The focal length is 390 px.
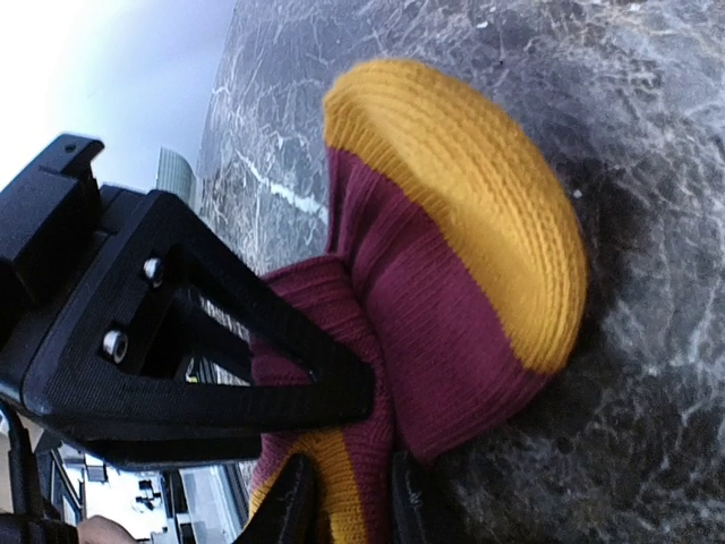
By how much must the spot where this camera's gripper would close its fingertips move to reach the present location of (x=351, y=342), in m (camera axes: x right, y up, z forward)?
(0.000, 0.033, 0.010)

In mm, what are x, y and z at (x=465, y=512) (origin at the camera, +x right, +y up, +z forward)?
(27, -57, 77)

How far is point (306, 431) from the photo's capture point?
9.3 centimetres

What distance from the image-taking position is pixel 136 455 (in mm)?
97

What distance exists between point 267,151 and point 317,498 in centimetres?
18.8

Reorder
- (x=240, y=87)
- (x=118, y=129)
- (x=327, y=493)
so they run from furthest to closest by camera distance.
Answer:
(x=118, y=129) → (x=240, y=87) → (x=327, y=493)

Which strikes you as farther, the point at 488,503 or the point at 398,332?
the point at 398,332

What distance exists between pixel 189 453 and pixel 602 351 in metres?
0.112

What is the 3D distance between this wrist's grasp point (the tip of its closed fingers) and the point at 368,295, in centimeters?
4.7

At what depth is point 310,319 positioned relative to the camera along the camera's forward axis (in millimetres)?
108

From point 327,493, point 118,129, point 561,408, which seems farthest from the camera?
point 118,129

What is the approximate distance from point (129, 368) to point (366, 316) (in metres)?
0.063

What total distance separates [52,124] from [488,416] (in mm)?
655

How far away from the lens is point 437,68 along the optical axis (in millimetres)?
93

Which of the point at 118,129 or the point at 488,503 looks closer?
the point at 488,503

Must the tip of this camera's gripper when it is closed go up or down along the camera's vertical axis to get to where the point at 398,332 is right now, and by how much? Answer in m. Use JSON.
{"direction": "up", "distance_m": 0.037}

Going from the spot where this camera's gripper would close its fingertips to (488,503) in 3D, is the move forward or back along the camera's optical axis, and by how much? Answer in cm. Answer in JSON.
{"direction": "back", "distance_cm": 2.2}

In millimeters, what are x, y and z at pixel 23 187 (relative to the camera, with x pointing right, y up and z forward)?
(-76, 20, 66)

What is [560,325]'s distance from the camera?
0.055 m

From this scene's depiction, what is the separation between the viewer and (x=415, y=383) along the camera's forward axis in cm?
8.8

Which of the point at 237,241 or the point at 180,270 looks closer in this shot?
the point at 180,270

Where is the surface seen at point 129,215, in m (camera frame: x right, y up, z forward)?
(-0.060, 0.015, 0.092)

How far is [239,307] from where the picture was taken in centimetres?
9.5

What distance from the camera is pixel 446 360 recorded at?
3.16 inches

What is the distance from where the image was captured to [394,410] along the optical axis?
0.094 m

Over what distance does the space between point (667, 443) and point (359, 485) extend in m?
0.067
